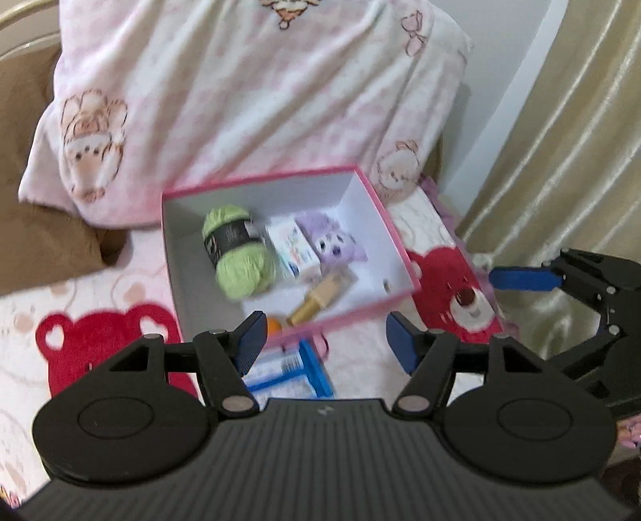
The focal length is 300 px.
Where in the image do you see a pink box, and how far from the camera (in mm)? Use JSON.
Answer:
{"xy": [395, 245], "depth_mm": 389}

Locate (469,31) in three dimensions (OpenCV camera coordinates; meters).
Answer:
(0.355, -0.531, 0.523)

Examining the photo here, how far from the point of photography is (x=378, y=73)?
0.36 meters

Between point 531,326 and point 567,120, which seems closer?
point 567,120

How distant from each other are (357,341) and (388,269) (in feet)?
0.36

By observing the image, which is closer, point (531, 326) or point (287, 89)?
point (287, 89)

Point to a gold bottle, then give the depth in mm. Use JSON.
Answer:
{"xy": [321, 299], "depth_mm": 397}

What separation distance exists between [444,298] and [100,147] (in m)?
0.54

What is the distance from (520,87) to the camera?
0.67 meters

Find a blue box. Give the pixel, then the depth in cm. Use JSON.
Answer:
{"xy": [293, 371], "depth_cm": 35.2}

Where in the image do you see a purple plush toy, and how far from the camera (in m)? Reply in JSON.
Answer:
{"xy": [333, 243], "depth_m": 0.437}

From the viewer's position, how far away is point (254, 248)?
1.193ft

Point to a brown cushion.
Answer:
[36, 225]

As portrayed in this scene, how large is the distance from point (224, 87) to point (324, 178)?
7.60 inches

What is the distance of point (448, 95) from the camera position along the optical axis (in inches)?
17.13

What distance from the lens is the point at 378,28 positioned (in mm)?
314

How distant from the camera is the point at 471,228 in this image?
758mm

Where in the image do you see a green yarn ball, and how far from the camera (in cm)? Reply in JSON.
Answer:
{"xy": [236, 253], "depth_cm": 35.1}

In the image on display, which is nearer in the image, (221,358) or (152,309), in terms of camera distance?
(221,358)

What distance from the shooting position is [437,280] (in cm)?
49.0

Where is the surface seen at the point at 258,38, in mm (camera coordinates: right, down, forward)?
(-75, -239, 274)

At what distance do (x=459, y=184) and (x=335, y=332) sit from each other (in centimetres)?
83.5

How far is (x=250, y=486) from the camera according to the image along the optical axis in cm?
3.7
